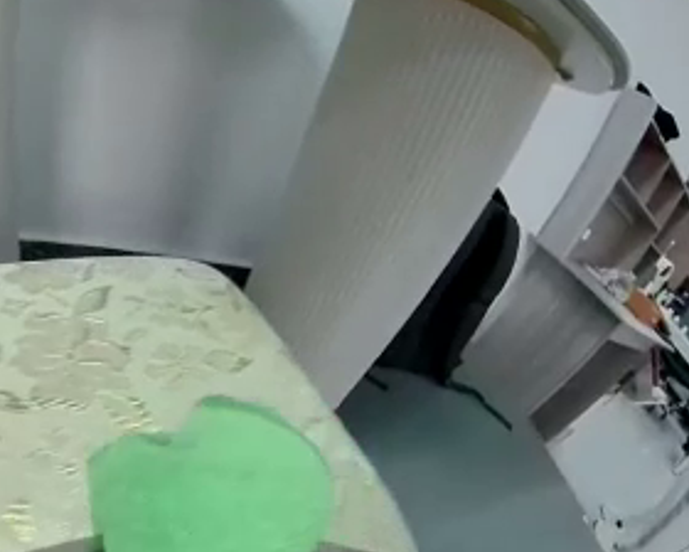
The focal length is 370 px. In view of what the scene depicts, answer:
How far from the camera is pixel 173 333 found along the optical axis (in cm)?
16.6

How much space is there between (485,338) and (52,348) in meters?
1.516

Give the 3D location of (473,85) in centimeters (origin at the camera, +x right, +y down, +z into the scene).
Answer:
(15.4, -21.3, 43.6)

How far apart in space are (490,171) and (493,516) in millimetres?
772

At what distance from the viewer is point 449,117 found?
17.89 inches

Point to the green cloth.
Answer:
[203, 540]

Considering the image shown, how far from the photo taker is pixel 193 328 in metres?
0.177

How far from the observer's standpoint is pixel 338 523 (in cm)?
13.2

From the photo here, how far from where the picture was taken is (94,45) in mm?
522

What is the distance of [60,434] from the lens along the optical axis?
94 mm

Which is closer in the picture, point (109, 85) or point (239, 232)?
point (109, 85)

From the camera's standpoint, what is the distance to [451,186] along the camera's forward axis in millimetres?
499

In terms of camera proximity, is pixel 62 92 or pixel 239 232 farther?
pixel 239 232

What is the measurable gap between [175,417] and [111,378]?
0.033 metres

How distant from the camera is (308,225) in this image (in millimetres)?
556

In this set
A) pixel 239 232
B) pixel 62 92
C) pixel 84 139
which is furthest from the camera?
pixel 239 232

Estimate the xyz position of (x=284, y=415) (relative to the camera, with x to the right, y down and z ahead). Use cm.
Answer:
(-2.5, 6.3, 16.2)

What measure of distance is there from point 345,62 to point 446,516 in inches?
33.54
